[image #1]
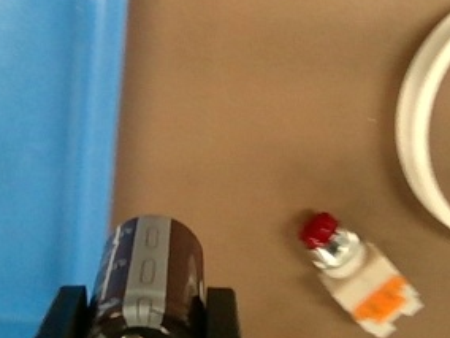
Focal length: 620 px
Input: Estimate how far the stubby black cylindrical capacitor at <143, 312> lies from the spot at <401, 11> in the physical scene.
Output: ~10.9 inches.
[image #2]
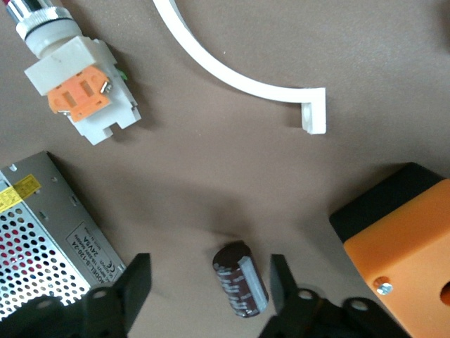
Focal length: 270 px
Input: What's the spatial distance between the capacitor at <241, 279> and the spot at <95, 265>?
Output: ~4.0 inches.
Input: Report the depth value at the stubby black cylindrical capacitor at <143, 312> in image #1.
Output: ~5.4 inches.
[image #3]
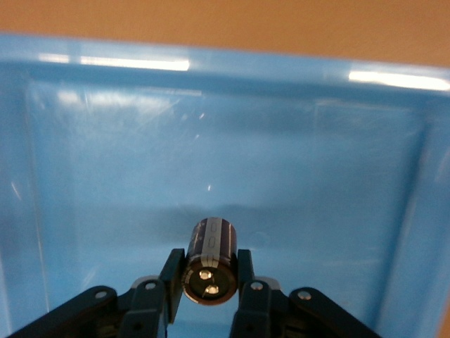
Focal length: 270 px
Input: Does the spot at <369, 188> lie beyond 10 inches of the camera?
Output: No.
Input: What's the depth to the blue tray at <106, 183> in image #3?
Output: ~7.8 inches.
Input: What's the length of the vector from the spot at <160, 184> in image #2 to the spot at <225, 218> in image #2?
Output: ~2.1 inches.
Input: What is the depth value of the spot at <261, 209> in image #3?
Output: ~8.1 inches.
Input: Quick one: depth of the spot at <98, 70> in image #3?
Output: ~6.7 inches.
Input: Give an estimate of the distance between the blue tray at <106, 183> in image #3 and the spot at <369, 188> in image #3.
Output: ~7.7 inches.
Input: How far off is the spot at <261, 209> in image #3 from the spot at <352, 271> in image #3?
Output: ~3.7 inches.
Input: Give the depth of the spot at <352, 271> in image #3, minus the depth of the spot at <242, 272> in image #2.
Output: 1.6 inches.
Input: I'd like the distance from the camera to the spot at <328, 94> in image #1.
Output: ~14.2 inches.
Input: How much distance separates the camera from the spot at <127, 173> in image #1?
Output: ~14.1 inches.
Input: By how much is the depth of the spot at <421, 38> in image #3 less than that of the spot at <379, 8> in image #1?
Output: 7.0 inches.
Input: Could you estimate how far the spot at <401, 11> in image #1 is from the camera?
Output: ~14.0 inches.
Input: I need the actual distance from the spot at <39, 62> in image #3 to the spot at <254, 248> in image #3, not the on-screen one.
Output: ~7.6 inches.
